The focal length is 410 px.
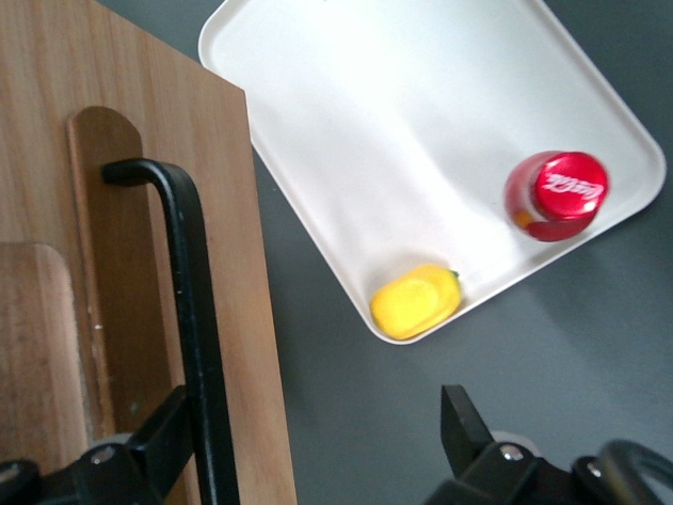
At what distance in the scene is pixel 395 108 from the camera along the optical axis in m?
0.38

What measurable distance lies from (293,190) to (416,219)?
0.415 ft

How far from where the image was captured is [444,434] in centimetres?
13.4

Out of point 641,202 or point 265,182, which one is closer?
point 641,202

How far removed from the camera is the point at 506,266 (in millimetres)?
353

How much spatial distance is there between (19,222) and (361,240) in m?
0.30

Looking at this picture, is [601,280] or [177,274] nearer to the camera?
[177,274]

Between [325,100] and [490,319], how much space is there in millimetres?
255

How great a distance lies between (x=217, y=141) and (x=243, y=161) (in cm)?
2.3

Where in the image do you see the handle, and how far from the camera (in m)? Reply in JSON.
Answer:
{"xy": [192, 314], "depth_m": 0.125}

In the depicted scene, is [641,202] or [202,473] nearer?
[202,473]

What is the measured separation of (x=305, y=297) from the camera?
1.381ft

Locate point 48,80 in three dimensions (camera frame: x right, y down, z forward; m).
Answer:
(-0.093, -0.055, 0.132)

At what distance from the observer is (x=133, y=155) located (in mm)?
156

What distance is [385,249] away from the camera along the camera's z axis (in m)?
0.39

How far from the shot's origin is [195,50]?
17.44 inches

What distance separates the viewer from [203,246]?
0.439 ft

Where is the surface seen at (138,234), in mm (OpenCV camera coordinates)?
(-73, -7, 152)
